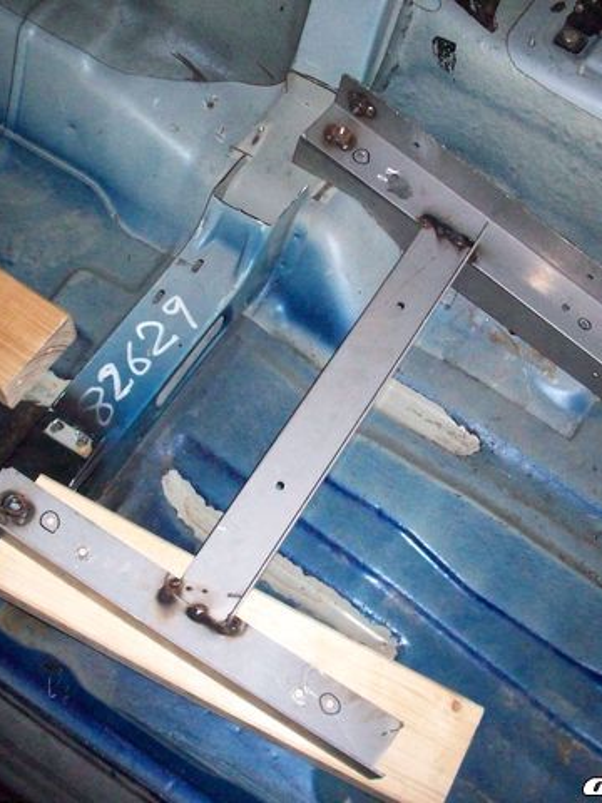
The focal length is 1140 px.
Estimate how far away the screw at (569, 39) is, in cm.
114.5
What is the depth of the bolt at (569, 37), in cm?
114.5
